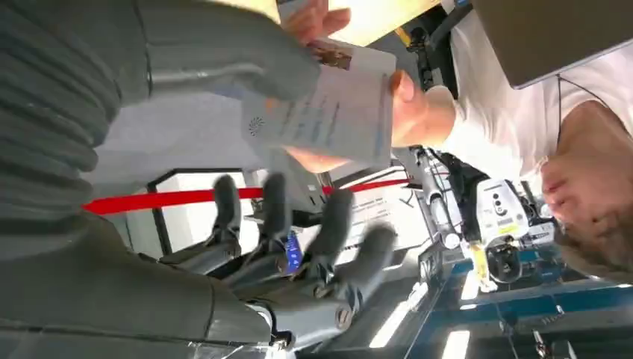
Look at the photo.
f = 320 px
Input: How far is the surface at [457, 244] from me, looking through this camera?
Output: ~2.25 meters.
